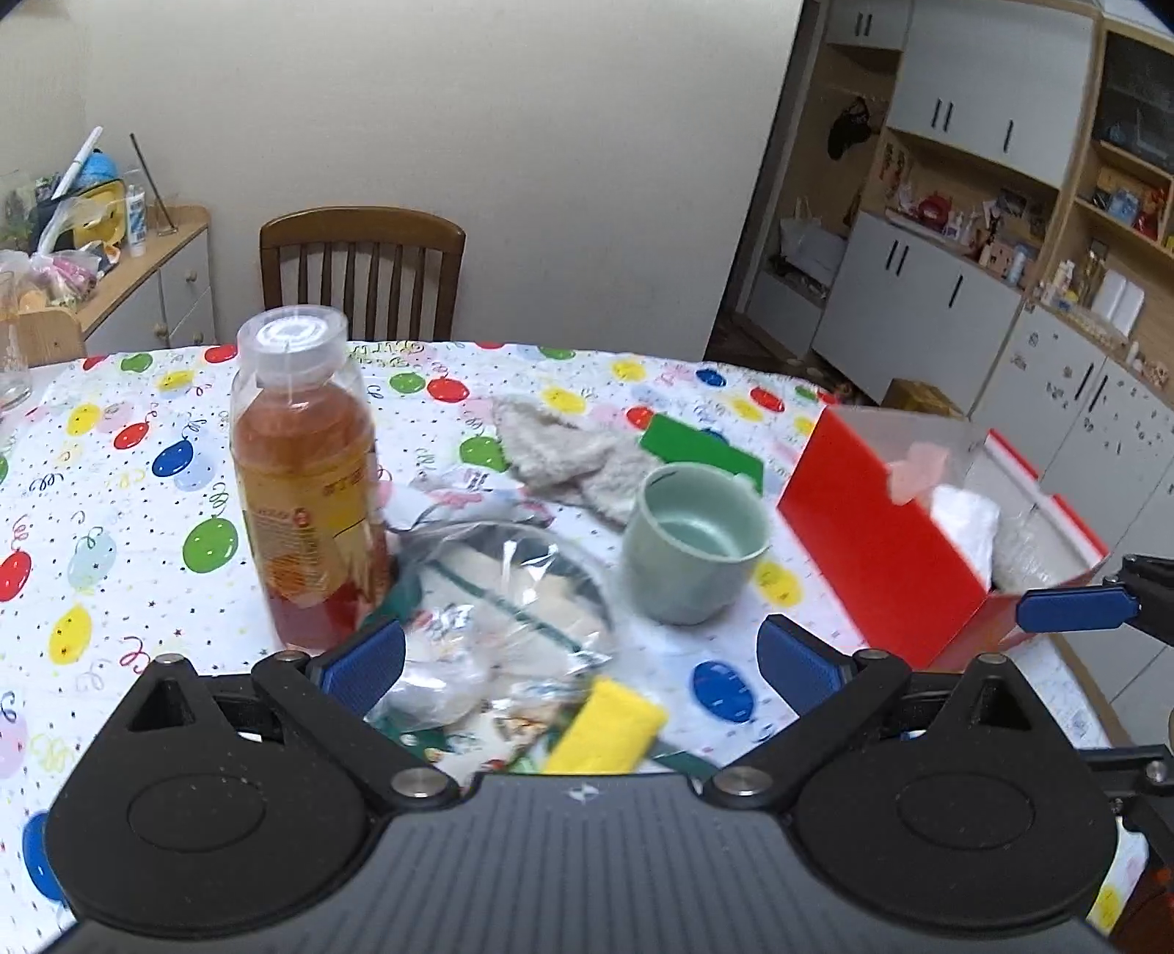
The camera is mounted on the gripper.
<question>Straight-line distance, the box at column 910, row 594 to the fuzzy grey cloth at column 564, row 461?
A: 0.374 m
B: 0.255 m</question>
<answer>B</answer>
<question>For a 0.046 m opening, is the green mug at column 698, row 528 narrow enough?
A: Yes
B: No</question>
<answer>B</answer>
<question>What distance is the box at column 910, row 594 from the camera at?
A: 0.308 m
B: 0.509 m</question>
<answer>A</answer>
